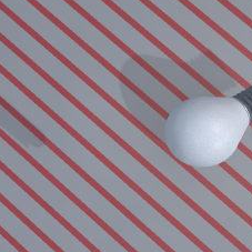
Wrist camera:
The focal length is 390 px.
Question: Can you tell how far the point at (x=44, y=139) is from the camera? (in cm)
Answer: 22.2

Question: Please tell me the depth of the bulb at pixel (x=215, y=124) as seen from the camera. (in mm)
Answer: 199

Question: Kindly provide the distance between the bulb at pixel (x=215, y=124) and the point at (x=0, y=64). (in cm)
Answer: 12.4

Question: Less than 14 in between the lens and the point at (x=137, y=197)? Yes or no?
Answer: Yes

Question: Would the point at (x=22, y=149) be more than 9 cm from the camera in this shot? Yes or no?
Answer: Yes

